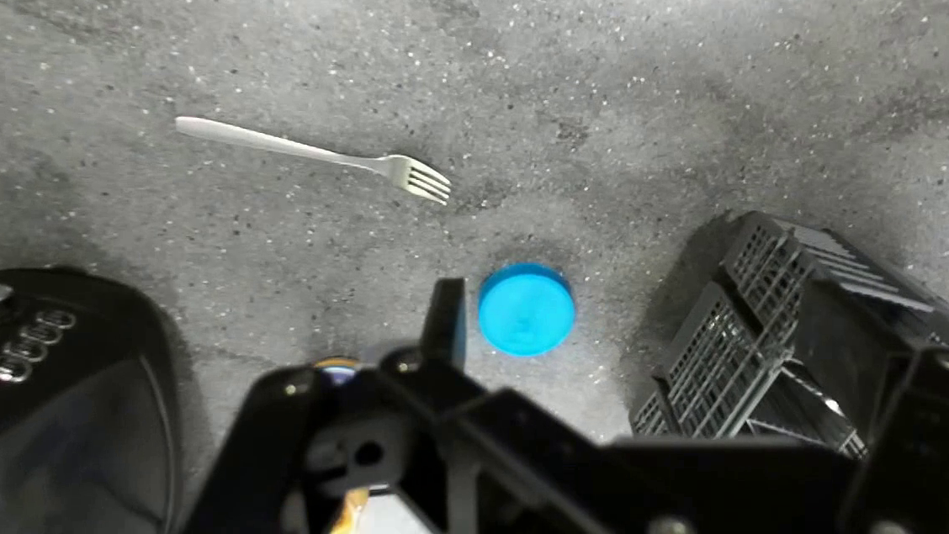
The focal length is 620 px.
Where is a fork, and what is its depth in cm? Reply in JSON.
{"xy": [402, 169], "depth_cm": 42.1}
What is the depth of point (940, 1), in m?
0.403
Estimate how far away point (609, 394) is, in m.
0.516
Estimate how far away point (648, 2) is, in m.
0.391
